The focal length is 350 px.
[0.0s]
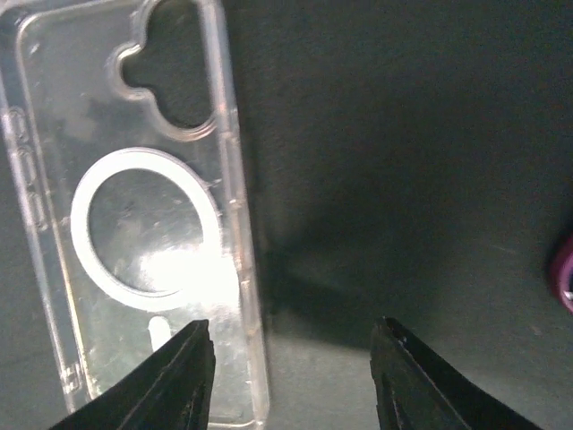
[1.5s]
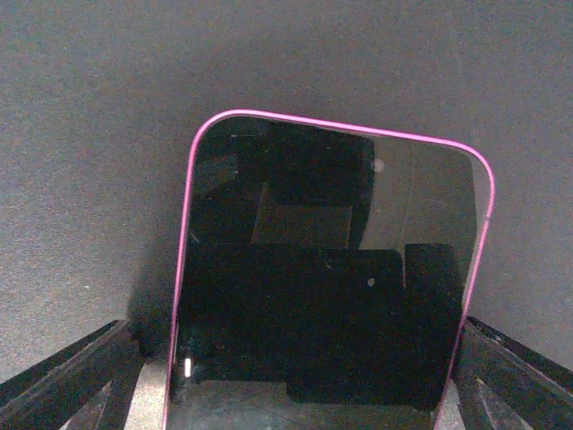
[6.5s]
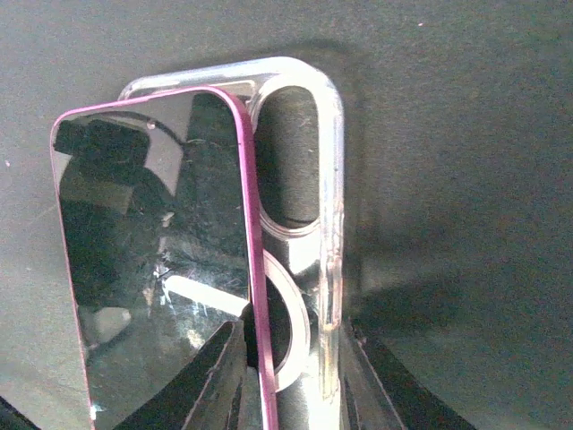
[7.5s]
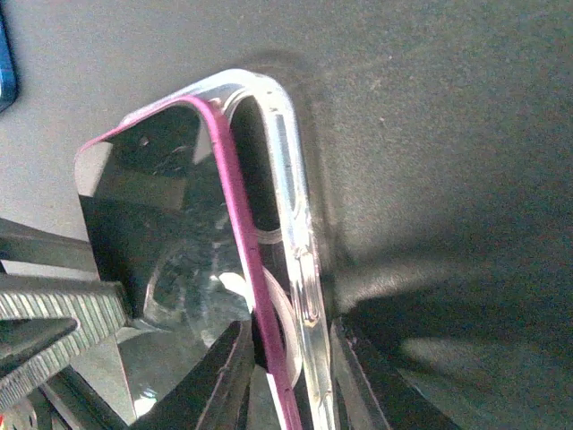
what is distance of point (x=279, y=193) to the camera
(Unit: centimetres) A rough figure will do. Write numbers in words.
Nine centimetres
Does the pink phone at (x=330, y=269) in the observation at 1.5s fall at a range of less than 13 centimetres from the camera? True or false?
True
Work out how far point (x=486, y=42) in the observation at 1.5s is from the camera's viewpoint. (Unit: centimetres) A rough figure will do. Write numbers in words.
Nine centimetres
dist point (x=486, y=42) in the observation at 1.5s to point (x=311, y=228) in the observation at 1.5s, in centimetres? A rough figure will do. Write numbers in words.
Six centimetres
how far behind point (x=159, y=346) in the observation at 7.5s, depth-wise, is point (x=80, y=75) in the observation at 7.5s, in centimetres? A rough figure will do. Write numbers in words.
Three centimetres
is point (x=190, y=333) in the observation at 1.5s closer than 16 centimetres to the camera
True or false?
True
